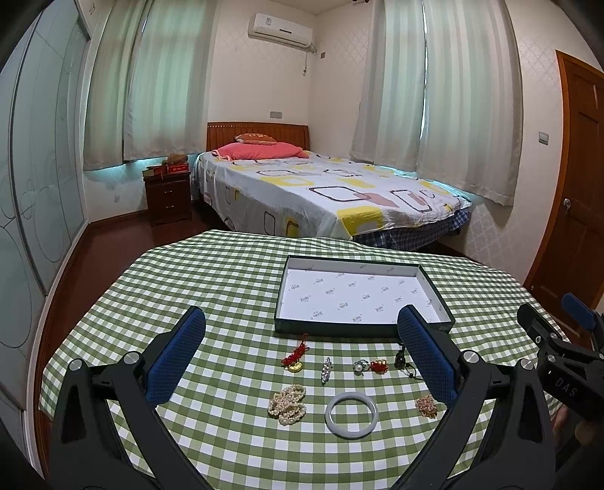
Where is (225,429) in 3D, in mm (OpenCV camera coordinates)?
(-92, 223, 199)

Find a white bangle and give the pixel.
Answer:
[351, 414]

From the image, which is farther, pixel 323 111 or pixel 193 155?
pixel 323 111

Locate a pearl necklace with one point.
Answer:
(288, 404)

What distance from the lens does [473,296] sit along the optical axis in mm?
462

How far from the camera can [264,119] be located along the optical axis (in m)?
2.52

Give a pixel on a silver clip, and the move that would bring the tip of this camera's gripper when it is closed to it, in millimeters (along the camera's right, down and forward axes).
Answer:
(327, 370), offset (35, 144, 160)

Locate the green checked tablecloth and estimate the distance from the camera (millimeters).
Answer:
(211,279), 476 millimeters

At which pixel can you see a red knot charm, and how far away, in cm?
(295,357), 30.7 cm

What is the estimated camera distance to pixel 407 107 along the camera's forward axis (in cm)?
162.4

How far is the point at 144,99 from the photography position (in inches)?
59.96

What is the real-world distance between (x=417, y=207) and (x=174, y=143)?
2.23m

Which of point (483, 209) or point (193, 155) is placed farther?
point (193, 155)

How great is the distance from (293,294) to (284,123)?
2.78 m

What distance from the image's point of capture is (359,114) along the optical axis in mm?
2057

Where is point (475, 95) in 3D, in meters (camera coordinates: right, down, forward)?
(1.289, -1.101, 1.088)

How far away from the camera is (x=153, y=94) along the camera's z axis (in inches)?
61.78

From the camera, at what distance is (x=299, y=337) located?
0.35 m

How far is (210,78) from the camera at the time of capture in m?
1.79

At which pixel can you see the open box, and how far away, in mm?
(361, 296), 459 mm

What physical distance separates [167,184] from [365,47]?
8.213ft

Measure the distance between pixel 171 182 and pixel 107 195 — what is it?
0.81m
